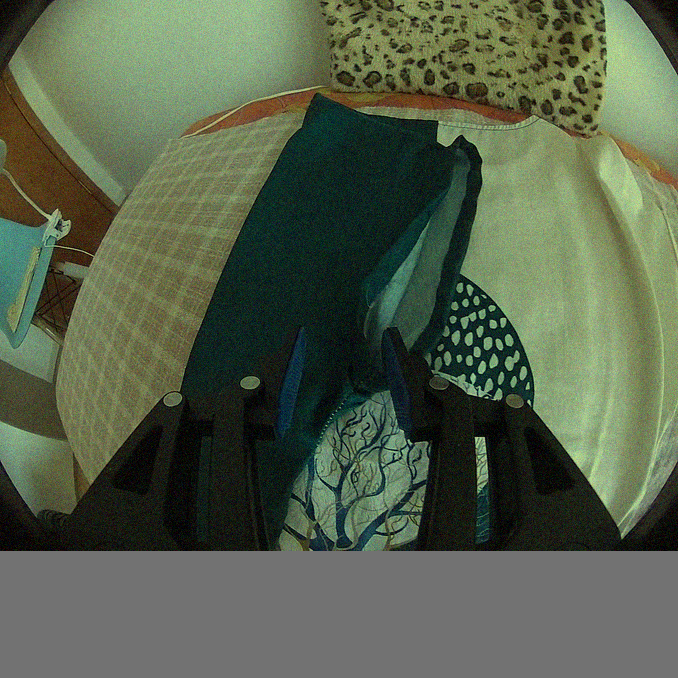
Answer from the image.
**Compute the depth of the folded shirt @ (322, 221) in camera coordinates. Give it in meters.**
0.174

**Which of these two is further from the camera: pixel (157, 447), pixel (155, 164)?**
pixel (155, 164)

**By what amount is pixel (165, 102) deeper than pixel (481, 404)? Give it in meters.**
0.387

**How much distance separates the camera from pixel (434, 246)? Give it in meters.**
0.148

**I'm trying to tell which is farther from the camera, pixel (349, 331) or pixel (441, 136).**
pixel (441, 136)

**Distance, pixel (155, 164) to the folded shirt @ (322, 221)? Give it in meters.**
0.402

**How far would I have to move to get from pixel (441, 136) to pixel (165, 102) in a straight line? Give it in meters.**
0.680

